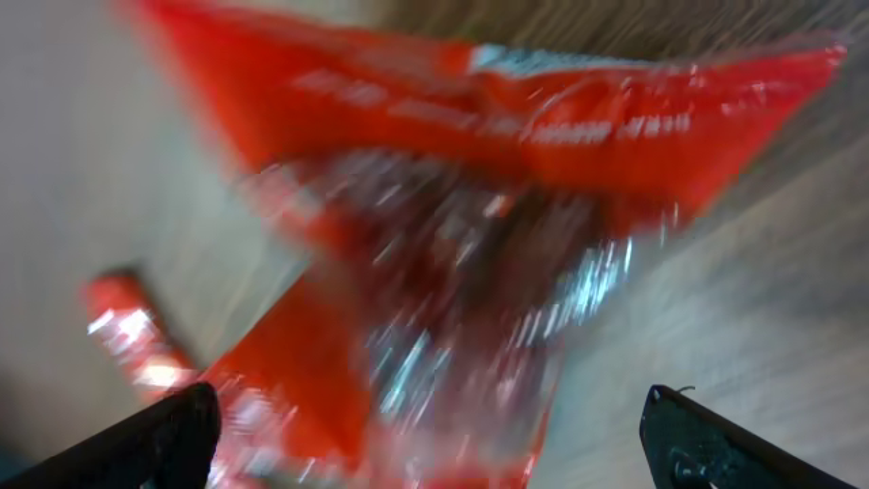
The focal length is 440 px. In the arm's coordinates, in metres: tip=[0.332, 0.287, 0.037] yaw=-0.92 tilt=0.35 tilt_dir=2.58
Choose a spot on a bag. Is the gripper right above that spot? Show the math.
Bag: at (448, 245)
Spot straight below the gripper: (473, 300)
Error right in the picture ≈ -0.008 m
Error up in the picture ≈ 0.017 m
Picture right, in the arm's axes = (cos(yaw), sin(yaw)) = (cos(-0.92), sin(-0.92)) = (0.606, -0.796)
Picture up, in the arm's axes = (-sin(yaw), cos(yaw)) = (0.796, 0.606)
Move = error right × picture right + error up × picture up = -0.008 × (0.606, -0.796) + 0.017 × (0.796, 0.606) = (0.009, 0.017) m
New position = tip + move = (0.332, 0.287) + (0.009, 0.017) = (0.341, 0.304) m
Length of the move = √(0.009² + 0.017²) = 0.019 m
Lined up (within 0.02 m)? 0.019 < 0.02, so yes
